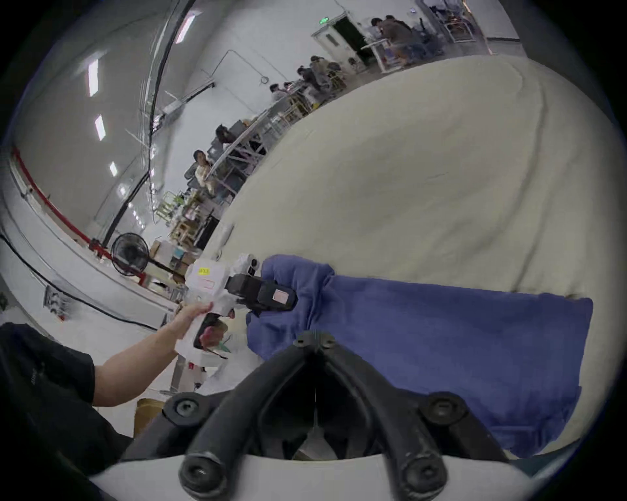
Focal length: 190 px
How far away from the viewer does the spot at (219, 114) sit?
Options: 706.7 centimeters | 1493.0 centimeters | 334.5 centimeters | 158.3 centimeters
706.7 centimeters
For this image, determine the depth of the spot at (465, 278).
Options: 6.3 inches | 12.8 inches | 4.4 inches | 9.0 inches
6.3 inches
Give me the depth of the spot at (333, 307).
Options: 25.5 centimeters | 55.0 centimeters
25.5 centimeters
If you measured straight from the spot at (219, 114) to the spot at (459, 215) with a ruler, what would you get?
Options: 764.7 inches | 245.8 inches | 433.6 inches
433.6 inches
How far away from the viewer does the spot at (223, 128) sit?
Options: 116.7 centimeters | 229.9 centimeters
229.9 centimeters
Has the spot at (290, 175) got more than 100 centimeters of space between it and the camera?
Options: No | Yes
No
